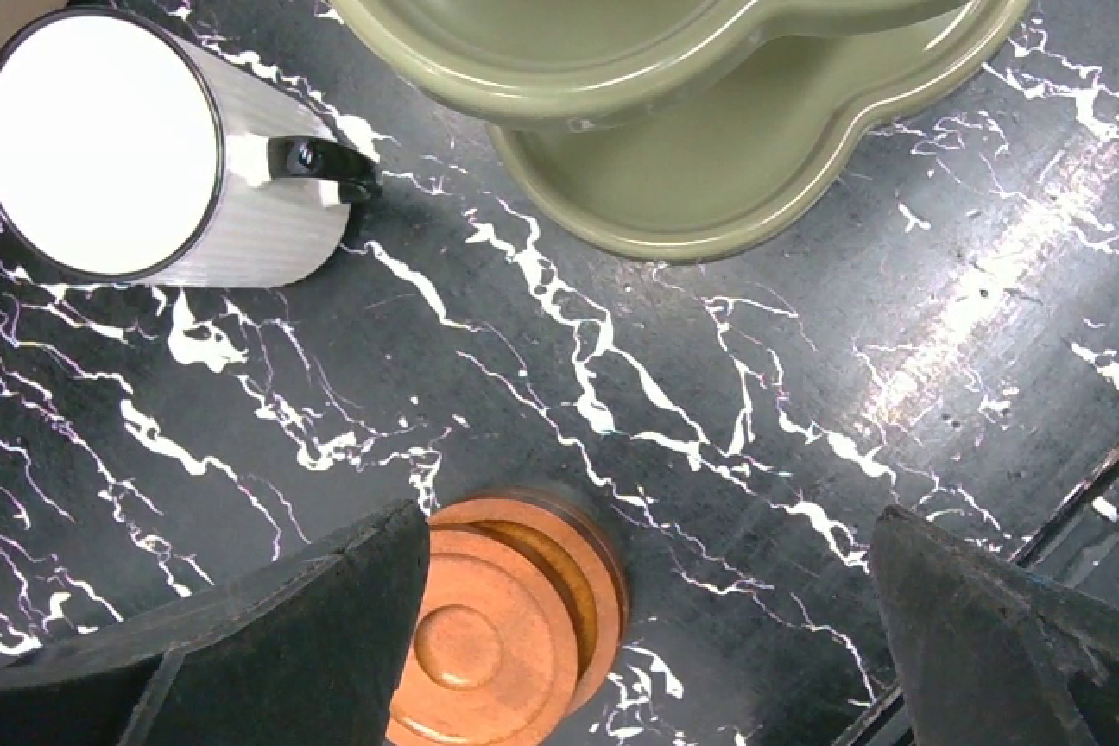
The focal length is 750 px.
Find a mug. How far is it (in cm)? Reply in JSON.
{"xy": [170, 177], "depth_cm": 24.4}
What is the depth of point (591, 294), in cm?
33.2
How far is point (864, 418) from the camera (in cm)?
32.9
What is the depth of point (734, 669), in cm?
35.1
